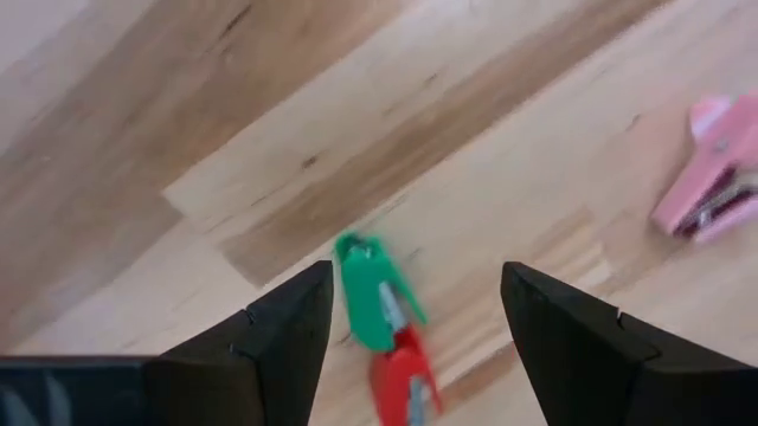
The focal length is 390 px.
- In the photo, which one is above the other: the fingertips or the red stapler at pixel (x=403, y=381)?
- The fingertips appear above the red stapler at pixel (x=403, y=381) in the photo.
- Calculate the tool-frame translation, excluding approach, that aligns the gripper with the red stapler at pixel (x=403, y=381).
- You'd move 2 millimeters to the left and 49 millimeters down.
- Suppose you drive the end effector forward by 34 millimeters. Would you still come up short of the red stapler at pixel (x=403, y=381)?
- no
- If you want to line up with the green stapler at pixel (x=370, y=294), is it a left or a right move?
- My answer: left.
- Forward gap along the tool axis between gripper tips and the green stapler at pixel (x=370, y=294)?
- About 10 millimeters along the axis.
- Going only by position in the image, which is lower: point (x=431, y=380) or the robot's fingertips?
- Point (x=431, y=380) is lower in the image.
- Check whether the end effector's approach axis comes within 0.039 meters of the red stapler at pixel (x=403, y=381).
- no
